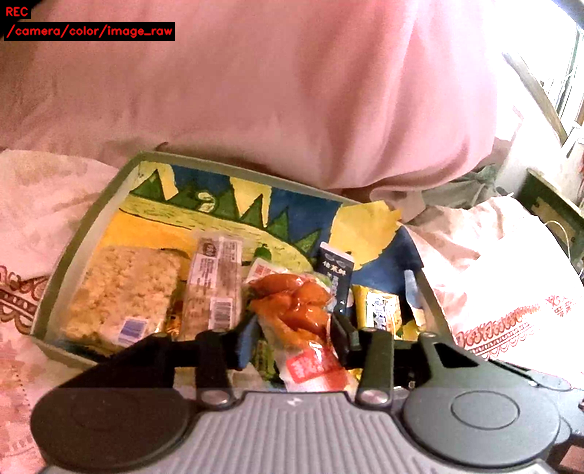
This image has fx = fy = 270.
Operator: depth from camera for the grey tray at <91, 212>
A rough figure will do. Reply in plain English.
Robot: From the lens, the grey tray at <91, 212> is about 194 millimetres away.
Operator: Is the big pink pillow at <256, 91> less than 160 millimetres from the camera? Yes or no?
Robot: no
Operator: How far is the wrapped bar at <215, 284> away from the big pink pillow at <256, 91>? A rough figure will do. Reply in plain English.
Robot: The actual distance between the wrapped bar at <215, 284> and the big pink pillow at <256, 91> is close to 331 millimetres.
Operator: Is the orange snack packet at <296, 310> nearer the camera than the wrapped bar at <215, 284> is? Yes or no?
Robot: yes
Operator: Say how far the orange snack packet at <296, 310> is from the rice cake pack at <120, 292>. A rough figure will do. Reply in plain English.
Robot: The distance of the orange snack packet at <296, 310> from the rice cake pack at <120, 292> is about 118 millimetres.
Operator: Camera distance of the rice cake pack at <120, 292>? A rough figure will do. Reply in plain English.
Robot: Looking through the camera, the rice cake pack at <120, 292> is about 153 millimetres away.
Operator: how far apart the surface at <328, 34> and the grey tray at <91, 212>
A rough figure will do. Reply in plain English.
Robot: The Euclidean distance from the surface at <328, 34> to the grey tray at <91, 212> measures 389 millimetres.
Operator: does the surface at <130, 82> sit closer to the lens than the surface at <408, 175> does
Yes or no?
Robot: yes
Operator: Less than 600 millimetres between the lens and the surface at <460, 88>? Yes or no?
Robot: yes
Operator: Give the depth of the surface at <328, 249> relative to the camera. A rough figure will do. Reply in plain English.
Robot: Looking through the camera, the surface at <328, 249> is about 316 millimetres away.
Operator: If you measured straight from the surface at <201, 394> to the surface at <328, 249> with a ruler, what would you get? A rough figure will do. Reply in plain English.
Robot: Between the surface at <201, 394> and the surface at <328, 249>, the distance is 266 millimetres.
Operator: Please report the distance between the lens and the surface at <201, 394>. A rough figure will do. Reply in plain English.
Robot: The surface at <201, 394> is at a depth of 60 millimetres.
